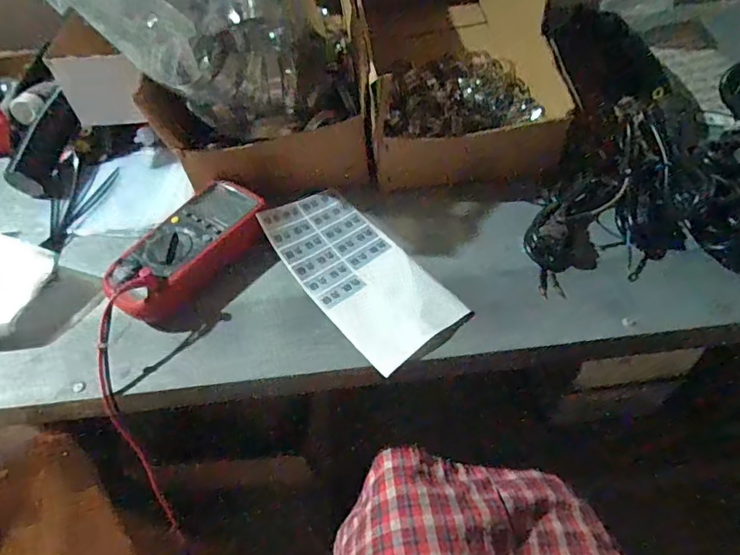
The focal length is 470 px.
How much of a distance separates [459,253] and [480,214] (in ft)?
0.173

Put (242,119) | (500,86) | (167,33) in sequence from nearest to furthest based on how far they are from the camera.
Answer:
(167,33) → (242,119) → (500,86)

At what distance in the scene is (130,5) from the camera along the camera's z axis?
1.397ft

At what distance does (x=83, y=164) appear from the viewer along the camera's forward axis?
60.6 cm

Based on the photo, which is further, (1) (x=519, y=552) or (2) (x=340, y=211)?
(2) (x=340, y=211)

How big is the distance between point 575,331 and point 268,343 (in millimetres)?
280

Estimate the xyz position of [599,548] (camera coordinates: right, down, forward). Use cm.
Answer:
(22.2, 26.4, 46.5)

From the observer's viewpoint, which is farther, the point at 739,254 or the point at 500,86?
the point at 500,86

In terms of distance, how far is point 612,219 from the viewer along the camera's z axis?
493 millimetres

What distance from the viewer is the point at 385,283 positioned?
0.472m

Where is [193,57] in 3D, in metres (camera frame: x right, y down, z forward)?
(-0.167, -0.208, 0.445)

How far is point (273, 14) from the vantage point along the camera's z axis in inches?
18.44

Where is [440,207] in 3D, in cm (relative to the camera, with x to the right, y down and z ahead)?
(7.8, -7.7, 52.5)

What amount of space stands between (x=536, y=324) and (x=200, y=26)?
41.6 centimetres

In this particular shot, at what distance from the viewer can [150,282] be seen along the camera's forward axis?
434 millimetres

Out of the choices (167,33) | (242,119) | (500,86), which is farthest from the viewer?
(500,86)

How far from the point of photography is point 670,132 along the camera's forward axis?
48.2cm

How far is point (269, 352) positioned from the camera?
44.1 centimetres

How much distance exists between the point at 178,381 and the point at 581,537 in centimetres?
41.6

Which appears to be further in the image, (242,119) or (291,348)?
(242,119)

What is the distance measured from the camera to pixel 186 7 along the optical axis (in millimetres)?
432

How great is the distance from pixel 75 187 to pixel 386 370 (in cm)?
46.8

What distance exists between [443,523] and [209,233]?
0.352 metres
